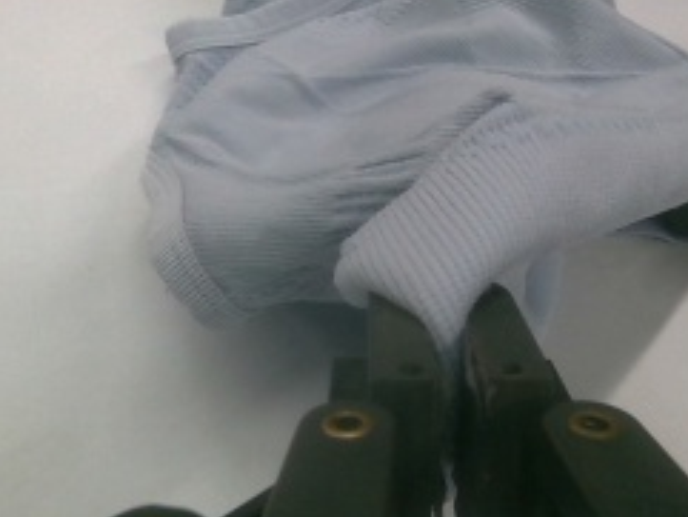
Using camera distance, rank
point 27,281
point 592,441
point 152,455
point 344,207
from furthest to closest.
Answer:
1. point 27,281
2. point 152,455
3. point 344,207
4. point 592,441

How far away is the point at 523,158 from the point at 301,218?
0.048 meters

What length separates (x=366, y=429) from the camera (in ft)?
0.234

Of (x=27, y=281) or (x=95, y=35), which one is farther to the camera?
(x=95, y=35)

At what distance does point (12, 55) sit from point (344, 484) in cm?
26.6

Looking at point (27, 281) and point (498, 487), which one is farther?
point (27, 281)

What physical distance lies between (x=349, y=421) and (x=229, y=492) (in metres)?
0.105

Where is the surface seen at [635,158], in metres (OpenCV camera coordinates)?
(0.070, -0.024, 0.147)

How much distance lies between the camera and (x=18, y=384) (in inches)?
6.92

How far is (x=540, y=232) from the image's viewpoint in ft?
0.387

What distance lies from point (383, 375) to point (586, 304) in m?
0.171

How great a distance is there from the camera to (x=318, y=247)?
13.8cm

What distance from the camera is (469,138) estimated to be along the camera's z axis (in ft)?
0.383

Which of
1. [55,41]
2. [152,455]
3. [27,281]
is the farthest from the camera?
[55,41]

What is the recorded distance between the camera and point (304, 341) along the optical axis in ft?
0.652

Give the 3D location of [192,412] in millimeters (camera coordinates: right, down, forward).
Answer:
(-43, 44, 178)

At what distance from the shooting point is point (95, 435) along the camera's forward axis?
0.170 meters

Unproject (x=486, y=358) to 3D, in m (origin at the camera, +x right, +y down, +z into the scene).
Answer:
(0.019, 0.014, 0.082)

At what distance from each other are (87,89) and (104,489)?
0.167m

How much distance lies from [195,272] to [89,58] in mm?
169

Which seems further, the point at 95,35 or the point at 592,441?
the point at 95,35

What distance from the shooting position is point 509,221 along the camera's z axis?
0.107 m

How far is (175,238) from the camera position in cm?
14.5
